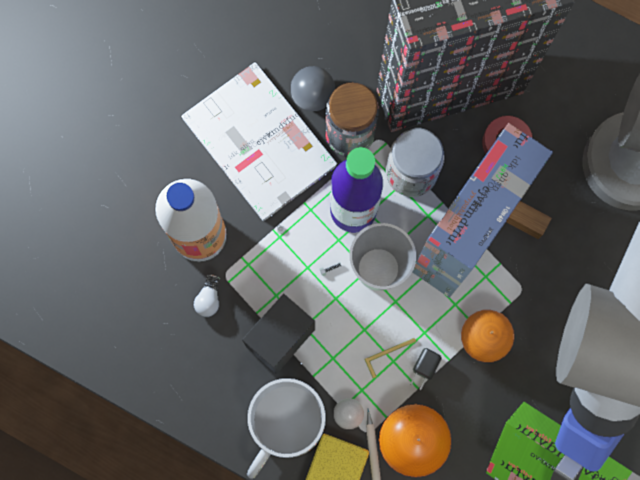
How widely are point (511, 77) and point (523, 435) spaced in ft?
1.428

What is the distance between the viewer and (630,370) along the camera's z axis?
0.958 m

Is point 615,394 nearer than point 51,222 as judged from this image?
Yes

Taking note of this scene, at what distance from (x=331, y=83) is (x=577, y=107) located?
323 millimetres

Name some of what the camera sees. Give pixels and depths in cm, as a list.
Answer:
- cup (382, 256): 140.0 cm
- box (461, 54): 121.6 cm

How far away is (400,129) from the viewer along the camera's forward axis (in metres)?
1.437

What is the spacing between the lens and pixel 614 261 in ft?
4.611

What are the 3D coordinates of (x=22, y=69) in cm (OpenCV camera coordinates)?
(-38.7, -22.2, 145.2)

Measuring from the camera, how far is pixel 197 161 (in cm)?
142.9

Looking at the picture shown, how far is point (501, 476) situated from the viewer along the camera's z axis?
4.189 feet

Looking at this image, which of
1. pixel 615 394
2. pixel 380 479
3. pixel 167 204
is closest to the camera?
pixel 615 394

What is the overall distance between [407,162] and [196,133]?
283 mm

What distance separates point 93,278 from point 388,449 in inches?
16.73

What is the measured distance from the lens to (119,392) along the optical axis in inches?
53.93

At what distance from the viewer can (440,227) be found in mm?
1200

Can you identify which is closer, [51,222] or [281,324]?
[281,324]

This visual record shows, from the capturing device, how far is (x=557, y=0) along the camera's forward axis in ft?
3.806

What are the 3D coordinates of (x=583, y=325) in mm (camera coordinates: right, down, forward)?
(229, 74, 969)
